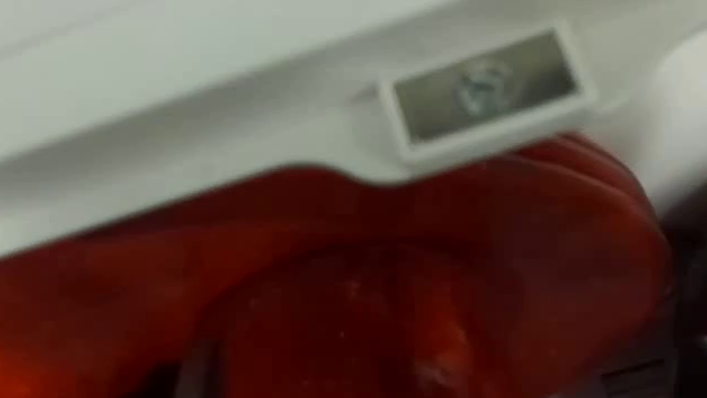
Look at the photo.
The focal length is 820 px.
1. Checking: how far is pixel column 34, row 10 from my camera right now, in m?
0.101
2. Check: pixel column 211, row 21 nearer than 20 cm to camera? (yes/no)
yes
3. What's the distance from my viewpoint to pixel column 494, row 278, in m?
0.190
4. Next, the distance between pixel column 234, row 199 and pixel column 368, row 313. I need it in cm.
4.6
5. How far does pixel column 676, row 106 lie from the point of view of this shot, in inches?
8.1
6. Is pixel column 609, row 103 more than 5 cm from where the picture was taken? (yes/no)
yes
